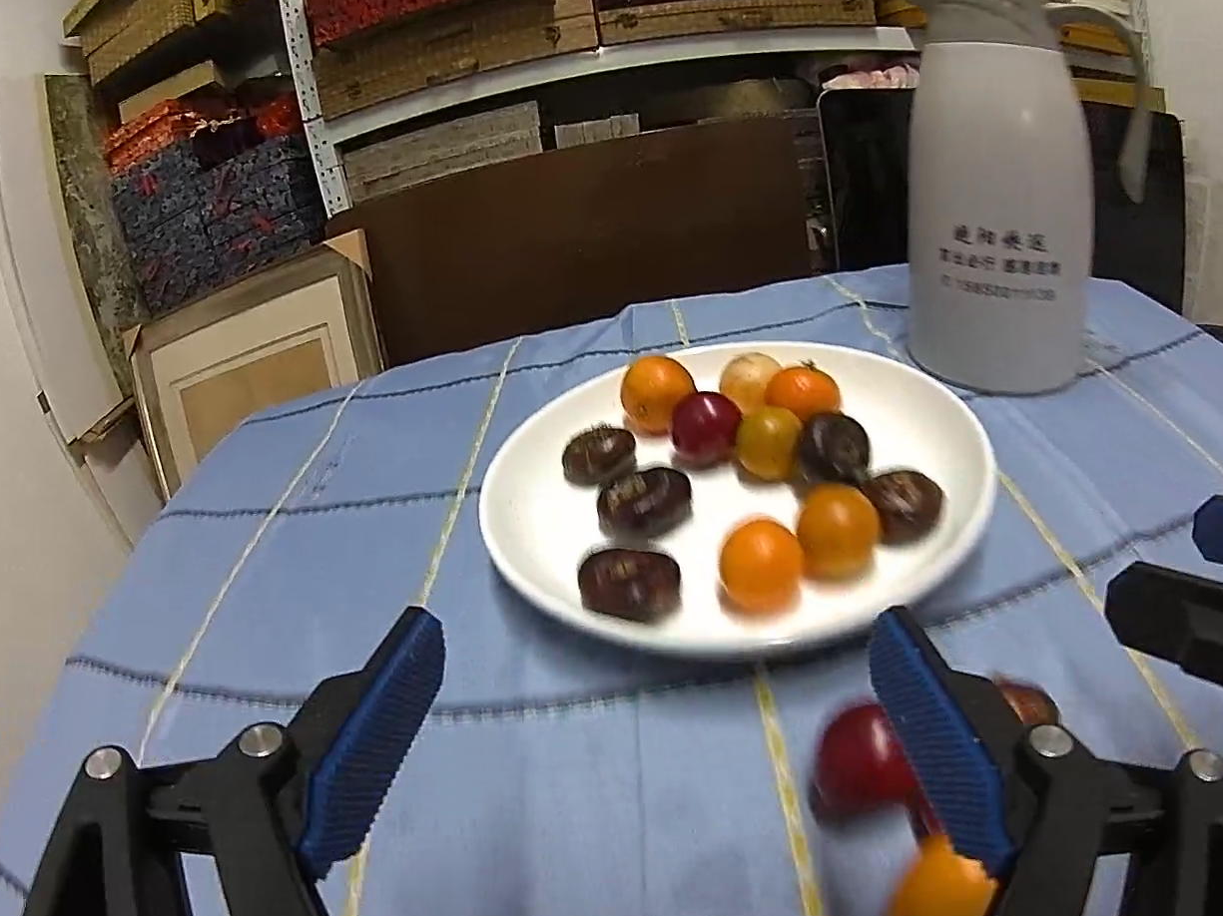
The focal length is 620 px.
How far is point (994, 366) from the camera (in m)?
0.364
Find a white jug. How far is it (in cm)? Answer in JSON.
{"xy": [999, 155], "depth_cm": 29.7}
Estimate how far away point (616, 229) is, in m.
1.062
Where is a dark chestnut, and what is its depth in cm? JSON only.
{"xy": [650, 502], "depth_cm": 29.1}
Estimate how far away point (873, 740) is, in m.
0.159
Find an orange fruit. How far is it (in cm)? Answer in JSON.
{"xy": [761, 556], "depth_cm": 23.3}
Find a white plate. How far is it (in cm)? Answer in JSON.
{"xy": [539, 524], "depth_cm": 31.1}
